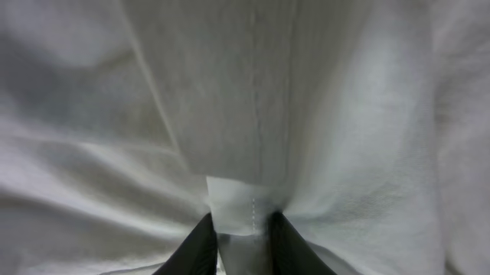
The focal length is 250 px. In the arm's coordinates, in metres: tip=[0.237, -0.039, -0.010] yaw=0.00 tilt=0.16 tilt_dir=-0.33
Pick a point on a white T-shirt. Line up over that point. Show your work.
White T-shirt: pixel (321, 114)
Where the gripper would land: (239, 205)
Error right in the picture: about 0.031 m
Error up in the picture: about 0.038 m
Picture right, in the arm's axes = (cos(yaw), sin(yaw)) = (cos(0.00), sin(0.00)) = (1.000, 0.000)
Picture up, in the arm's axes = (-sin(yaw), cos(yaw)) = (0.000, 1.000)
Move = error right * picture right + error up * picture up = 0.031 * (1.000, 0.000) + 0.038 * (0.000, 1.000) = (0.031, 0.038) m
Goal = tip + move = (0.237, -0.039) + (0.031, 0.038) = (0.268, -0.001) m
Length of the move = sqrt(0.031^2 + 0.038^2) = 0.049 m
Lined up to begin with (within 0.02 m)? 0.049 >= 0.02, so no
